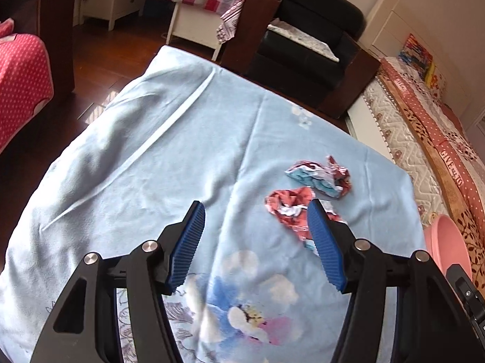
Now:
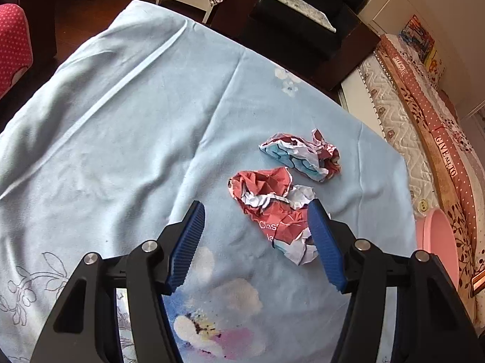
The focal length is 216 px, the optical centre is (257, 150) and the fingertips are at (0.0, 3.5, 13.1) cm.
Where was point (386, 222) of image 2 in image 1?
[396, 229]
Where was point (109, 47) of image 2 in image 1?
[152, 90]
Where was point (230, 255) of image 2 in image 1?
[270, 256]
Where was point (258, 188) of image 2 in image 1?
[291, 201]
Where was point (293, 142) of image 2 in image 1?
[312, 166]
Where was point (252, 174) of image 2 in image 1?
[285, 191]
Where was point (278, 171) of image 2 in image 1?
[303, 190]
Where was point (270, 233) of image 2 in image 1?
[303, 235]
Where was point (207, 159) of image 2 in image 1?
[246, 183]
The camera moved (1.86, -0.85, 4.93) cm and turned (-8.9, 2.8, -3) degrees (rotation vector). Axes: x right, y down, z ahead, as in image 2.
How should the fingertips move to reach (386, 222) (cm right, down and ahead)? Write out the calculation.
In image 1: (396, 229)
Lens distortion: too large to triangulate
Depth ≈ 25.0 cm
Right of the camera ≈ 18.0 cm
Down from the camera ≈ 10.0 cm
Offset = (right, down, depth) - fingertips = (18.0, 10.0, 25.0) - (0.0, 3.5, 13.1) = (18.0, 6.5, 11.9) cm
Is that point where the fingertips would close? no
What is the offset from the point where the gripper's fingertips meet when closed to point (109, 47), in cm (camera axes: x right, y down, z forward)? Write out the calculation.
In image 1: (152, 90)
Lens distortion: too large to triangulate
Depth ≈ 16.6 cm
Right of the camera ≈ -15.5 cm
Down from the camera ≈ -10.7 cm
Offset = (right, down, depth) - fingertips = (-15.5, -10.7, 16.6) - (0.0, 3.5, 13.1) = (-15.5, -14.2, 3.5) cm
Is that point where the fingertips would close? no
